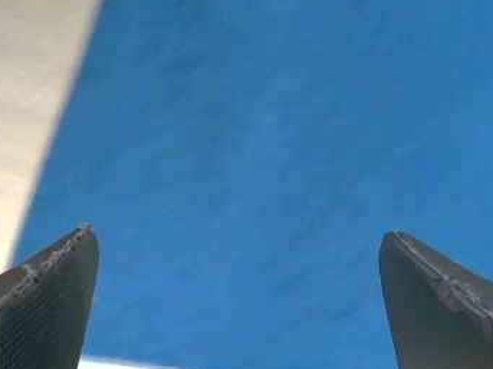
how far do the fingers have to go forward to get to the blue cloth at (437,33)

8.4 inches

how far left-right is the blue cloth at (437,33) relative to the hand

right by 4.7 inches

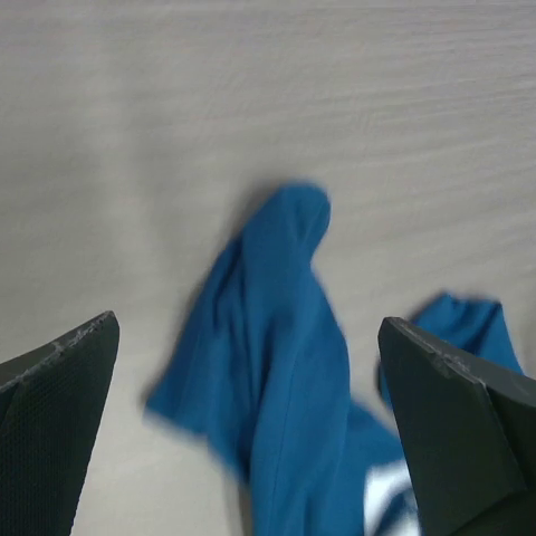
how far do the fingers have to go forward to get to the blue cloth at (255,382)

1.7 inches

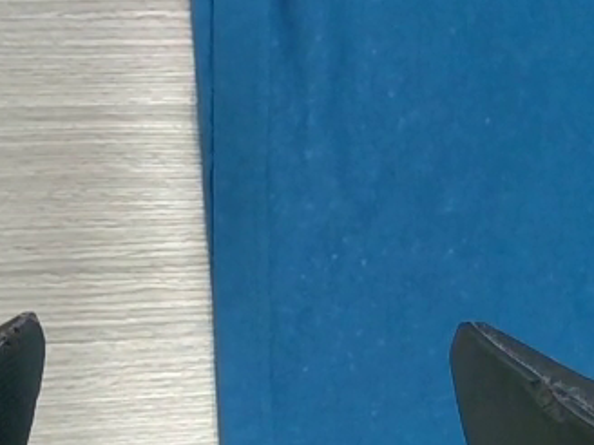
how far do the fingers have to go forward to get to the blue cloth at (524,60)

7.7 inches

